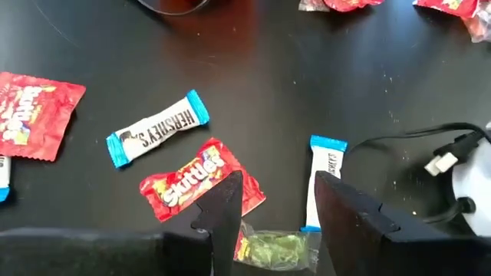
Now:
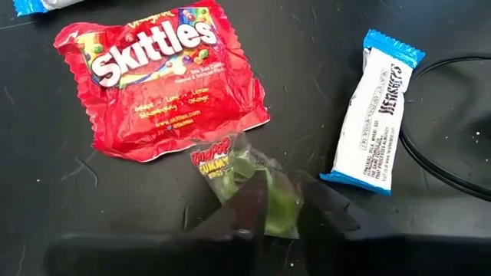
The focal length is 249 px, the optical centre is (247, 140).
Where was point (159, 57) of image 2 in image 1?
[196, 182]
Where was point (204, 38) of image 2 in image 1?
[217, 164]
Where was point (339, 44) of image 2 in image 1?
[297, 145]
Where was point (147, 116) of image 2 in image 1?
hidden
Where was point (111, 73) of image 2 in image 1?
[173, 198]
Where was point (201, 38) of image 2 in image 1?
[216, 165]
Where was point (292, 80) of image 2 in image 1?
[273, 173]
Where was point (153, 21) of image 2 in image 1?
[190, 165]
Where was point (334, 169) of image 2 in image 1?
[307, 224]
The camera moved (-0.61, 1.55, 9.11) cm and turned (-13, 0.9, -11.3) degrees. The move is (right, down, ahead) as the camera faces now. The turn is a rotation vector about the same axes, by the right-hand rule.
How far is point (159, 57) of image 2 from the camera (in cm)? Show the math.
Same point in image 1: (196, 182)
Lens distortion: small
With the camera's turn undone = (196, 182) rotated by (13, -0.9, 11.3) degrees = (191, 114)
Shift in y = 114 - 57 = 57 px
Pixels from centre = 114 - 140 = -26 px
Depth = (focal length × move down - pixels from centre × move ahead) / shift = (249 × 1.55 - (-26) × 9.11) / 57 = (385.95 - (-236.86)) / 57 = 622.81 / 57 = 10.9 cm
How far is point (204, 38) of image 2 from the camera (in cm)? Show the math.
Same point in image 1: (217, 164)
Lens distortion: small
With the camera's turn undone = (217, 164) rotated by (13, -0.9, 11.3) degrees = (214, 101)
Shift in y = 101 - 38 = 63 px
Pixels from centre = 101 - 140 = -39 px
Depth = (focal length × move down - pixels from centre × move ahead) / shift = (249 × 1.55 - (-39) × 9.11) / 63 = (385.95 - (-355.29)) / 63 = 741.24 / 63 = 11.8 cm
